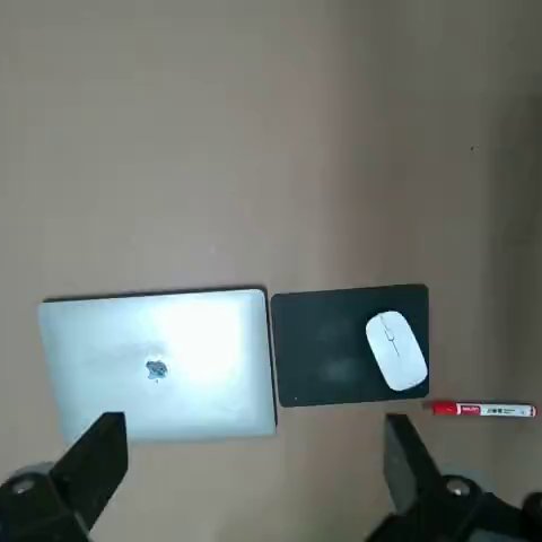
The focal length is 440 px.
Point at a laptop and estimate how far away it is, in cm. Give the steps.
Position in the image: (178, 361)
Edges: (50, 374), (269, 361)
Size in pixels = sqrt((269 - 50)^2 + (374 - 361)^2) = 219 px
True size ≈ 30.5 cm
Distance from the camera = focal length * true size / size in pixels = 440 * 30.5 / 219 = 61.3 cm
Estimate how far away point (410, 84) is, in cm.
52.6
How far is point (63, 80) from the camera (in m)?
0.530
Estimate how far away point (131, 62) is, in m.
0.525
